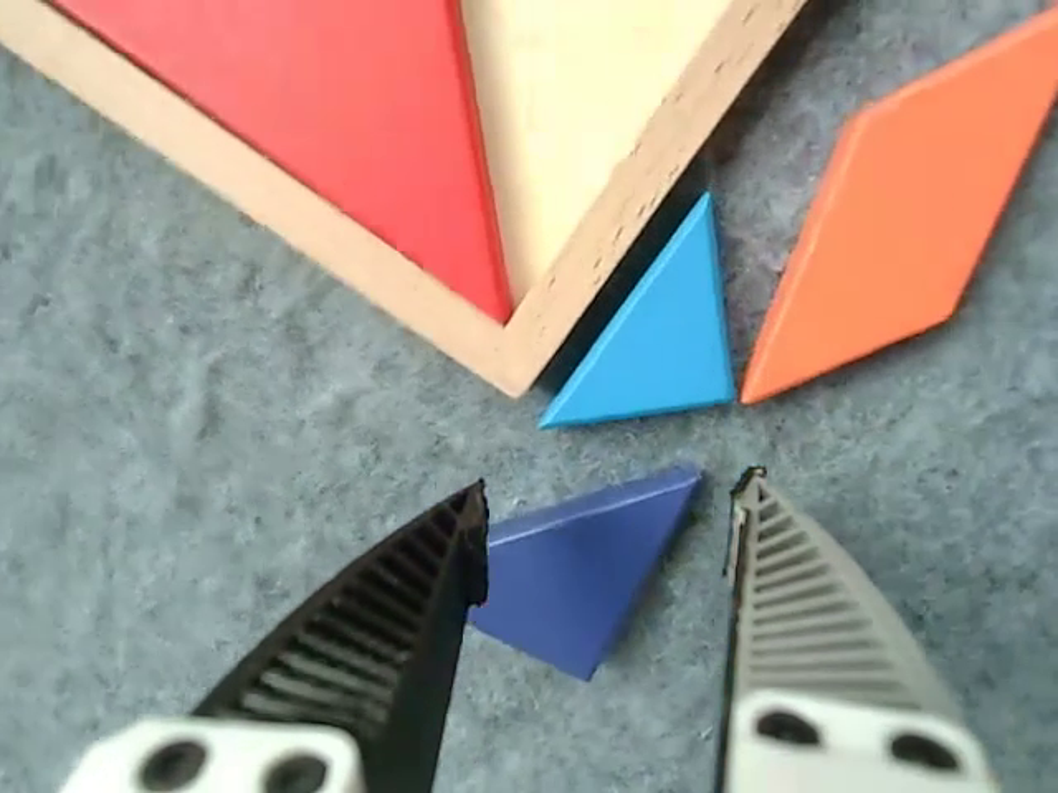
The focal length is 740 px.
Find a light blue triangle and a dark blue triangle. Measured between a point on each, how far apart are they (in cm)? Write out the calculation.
Light blue triangle: pixel (662, 339), depth ≈ 12.5 cm
Dark blue triangle: pixel (582, 570), depth ≈ 13.6 cm
Offset in the image plane ≈ 4.3 cm
Depth offset = 13.6 - 12.5 = 1.1 cm
Total distance = √(offset in the image plane² + depth offset²) = √(4.3² + 1.1²) = 4.4 cm
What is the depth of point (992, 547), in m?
0.134
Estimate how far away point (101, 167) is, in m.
0.140
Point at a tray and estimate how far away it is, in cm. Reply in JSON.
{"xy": [333, 243], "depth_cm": 12.8}
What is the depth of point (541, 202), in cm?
12.8
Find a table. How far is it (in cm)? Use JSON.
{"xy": [184, 498], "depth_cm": 15.6}
